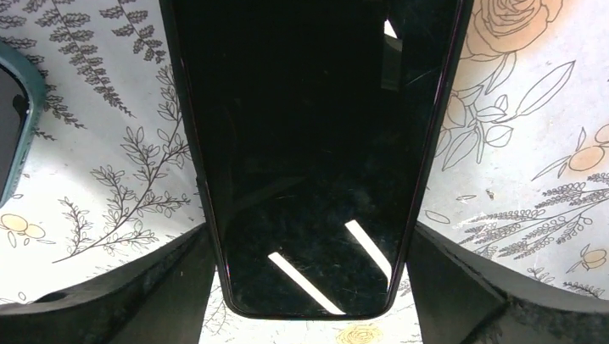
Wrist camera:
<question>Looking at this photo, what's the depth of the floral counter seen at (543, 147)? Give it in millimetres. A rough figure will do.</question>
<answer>Close to 125 mm.</answer>
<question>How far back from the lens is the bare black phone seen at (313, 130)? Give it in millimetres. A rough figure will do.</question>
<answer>Looks like 106 mm.</answer>
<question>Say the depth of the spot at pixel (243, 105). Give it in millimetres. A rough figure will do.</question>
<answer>It's 102 mm away.</answer>
